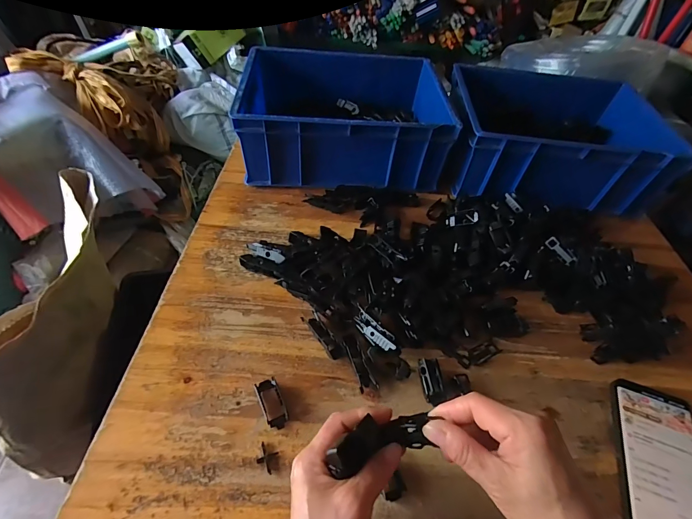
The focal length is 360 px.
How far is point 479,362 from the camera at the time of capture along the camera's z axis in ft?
1.351

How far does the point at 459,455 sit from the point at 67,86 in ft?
5.084

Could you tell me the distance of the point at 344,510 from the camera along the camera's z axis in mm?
225

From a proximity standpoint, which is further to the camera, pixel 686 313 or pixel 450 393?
pixel 686 313

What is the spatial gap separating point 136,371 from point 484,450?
0.346m

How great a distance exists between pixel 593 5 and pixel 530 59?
1.150 m

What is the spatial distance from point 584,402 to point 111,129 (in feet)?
4.867

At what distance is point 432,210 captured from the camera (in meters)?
0.587

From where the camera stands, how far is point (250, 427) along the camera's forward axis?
1.148ft

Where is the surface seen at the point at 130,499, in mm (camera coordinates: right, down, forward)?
(-184, 206, 305)

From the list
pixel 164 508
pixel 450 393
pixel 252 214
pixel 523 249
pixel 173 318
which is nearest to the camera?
pixel 164 508

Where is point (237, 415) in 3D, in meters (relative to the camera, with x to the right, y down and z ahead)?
(-0.110, 0.157, 0.357)

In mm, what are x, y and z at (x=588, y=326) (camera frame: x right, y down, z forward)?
(304, 84, 445)

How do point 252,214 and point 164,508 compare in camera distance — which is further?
point 252,214

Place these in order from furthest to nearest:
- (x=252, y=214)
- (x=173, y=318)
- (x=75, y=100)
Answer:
(x=75, y=100), (x=252, y=214), (x=173, y=318)

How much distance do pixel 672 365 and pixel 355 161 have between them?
49.7 centimetres

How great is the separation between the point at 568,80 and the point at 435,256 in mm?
458

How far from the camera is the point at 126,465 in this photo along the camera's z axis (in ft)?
1.052

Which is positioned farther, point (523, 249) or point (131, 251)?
point (131, 251)

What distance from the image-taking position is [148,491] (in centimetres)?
31.0

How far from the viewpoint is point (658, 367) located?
42.6 centimetres

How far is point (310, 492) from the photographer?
236 mm

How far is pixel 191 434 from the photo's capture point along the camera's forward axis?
34.2cm
